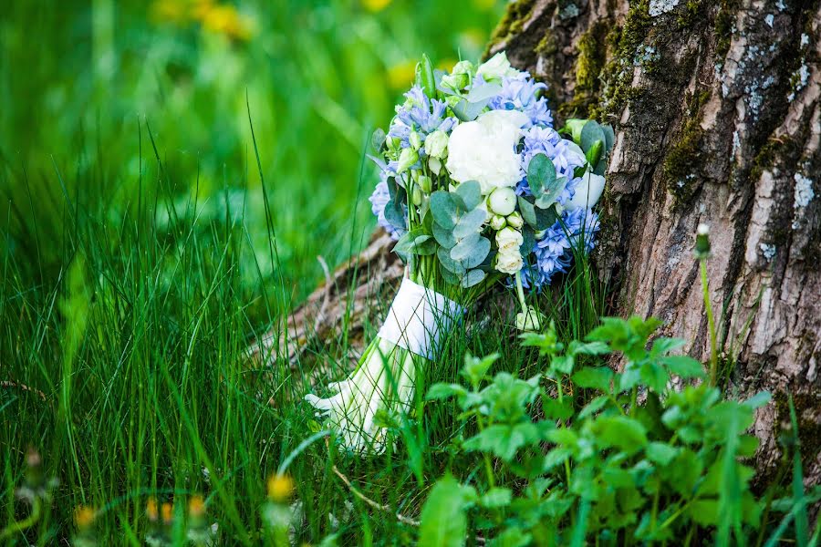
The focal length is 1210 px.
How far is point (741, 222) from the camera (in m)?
1.030
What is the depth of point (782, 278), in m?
1.010
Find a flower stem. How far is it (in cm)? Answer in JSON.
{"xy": [710, 323], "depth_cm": 97.0}
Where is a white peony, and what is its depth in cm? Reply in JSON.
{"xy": [487, 150], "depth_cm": 108.4}
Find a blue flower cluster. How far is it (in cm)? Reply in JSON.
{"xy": [560, 246], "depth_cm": 111.8}
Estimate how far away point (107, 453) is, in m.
1.068
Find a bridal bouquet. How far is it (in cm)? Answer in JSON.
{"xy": [467, 220], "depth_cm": 109.7}
